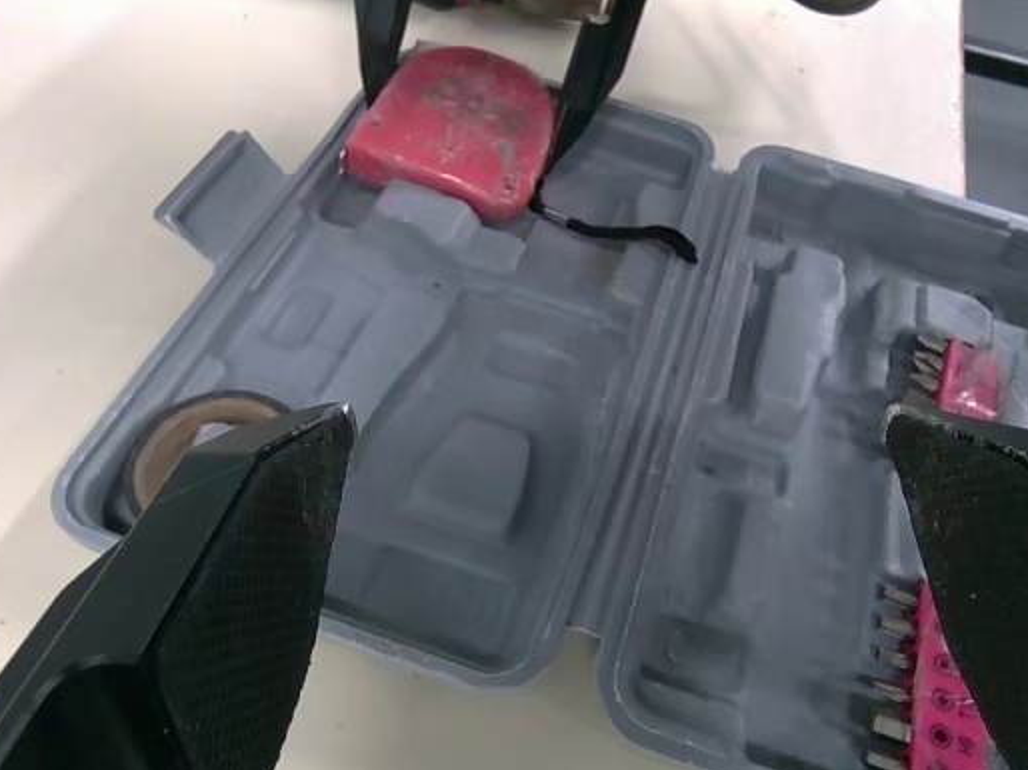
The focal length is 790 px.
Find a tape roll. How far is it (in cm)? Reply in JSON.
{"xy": [195, 421], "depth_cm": 20.0}
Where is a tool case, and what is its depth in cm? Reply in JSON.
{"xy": [621, 441], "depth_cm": 20.6}
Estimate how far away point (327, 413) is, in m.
0.094
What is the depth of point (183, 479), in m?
0.073
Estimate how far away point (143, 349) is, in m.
0.224
